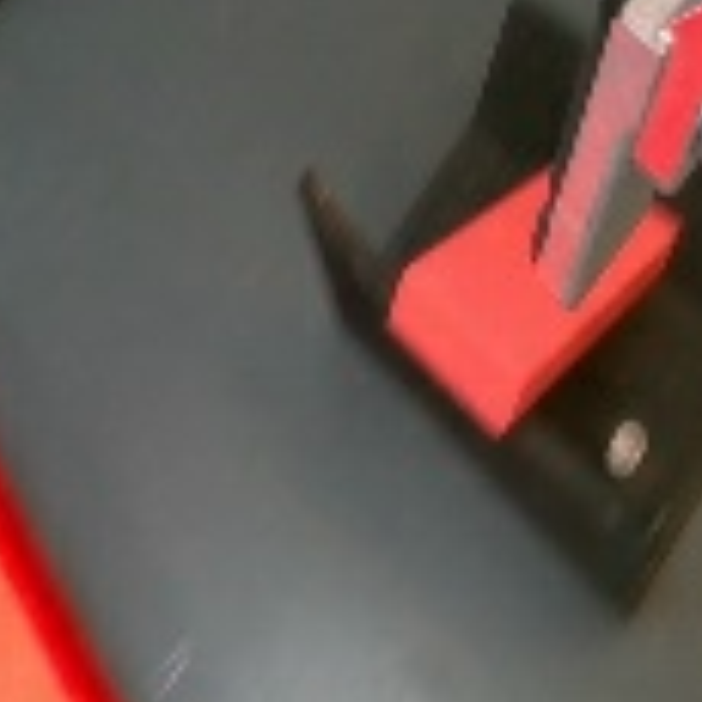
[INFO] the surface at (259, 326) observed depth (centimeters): 35.2
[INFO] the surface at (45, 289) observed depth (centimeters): 37.2
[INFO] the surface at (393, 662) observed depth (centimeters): 31.0
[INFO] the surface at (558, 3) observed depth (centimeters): 37.5
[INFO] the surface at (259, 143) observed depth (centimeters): 37.7
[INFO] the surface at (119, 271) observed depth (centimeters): 36.9
